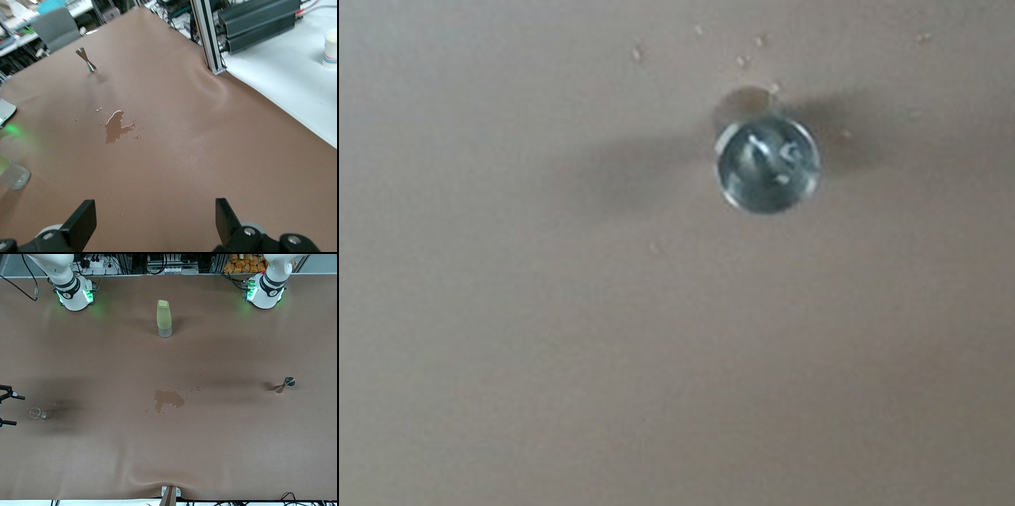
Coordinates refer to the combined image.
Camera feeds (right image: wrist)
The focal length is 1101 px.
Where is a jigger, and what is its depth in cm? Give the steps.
Pixel: (767, 162)
Endpoints: (716, 154), (814, 145)
Size in pixels = √((814 − 716)² + (154 − 145)²) = 98 px
Real size ≈ 4.6 cm
Depth = focal length × real size / size in pixels = 1101 × 4.6 / 98 = 51.7 cm
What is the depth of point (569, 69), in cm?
60.6
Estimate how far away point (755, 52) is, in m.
0.614
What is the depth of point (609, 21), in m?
0.603
